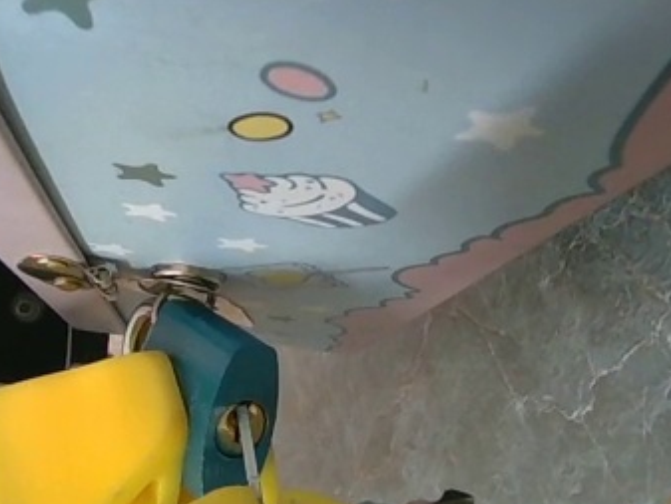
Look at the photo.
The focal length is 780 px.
depth to the spot at <295, 271> - 0.115 meters
the spot at <564, 413> camera range - 0.193 meters
the spot at <295, 271> / the spot at <10, 54> distance - 0.059 meters
true distance the spot at <2, 357> to the spot at <291, 423> - 0.279 meters
straight-line distance the spot at <564, 413> to the spot at <668, 405> - 0.036 meters
lens-to-spot at <166, 66> distance - 0.065 meters
estimated depth of the spot at <2, 357> - 0.185 meters
the spot at <291, 423> camera depth - 0.448 meters
